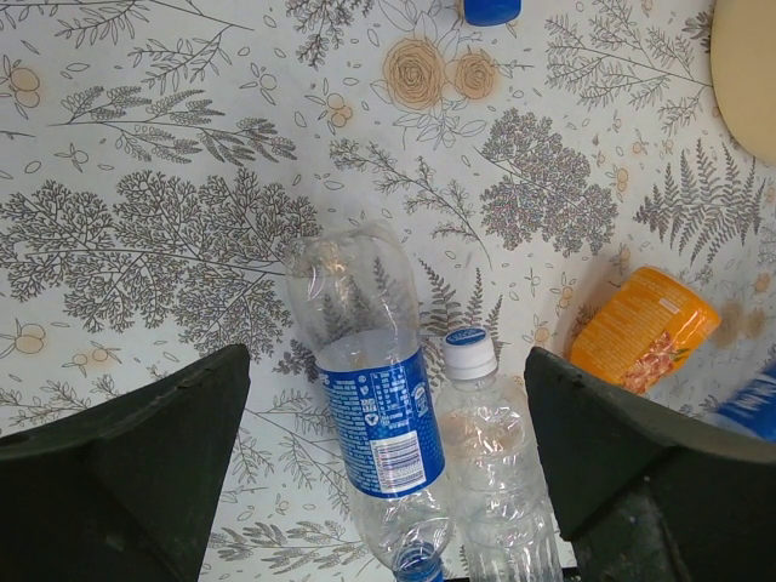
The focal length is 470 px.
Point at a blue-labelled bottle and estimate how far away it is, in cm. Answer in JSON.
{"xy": [352, 285], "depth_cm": 27.9}
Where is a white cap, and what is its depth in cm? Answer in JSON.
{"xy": [467, 348], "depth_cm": 27.0}
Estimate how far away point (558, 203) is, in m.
0.329
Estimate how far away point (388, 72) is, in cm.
26.7
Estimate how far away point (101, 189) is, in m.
0.225
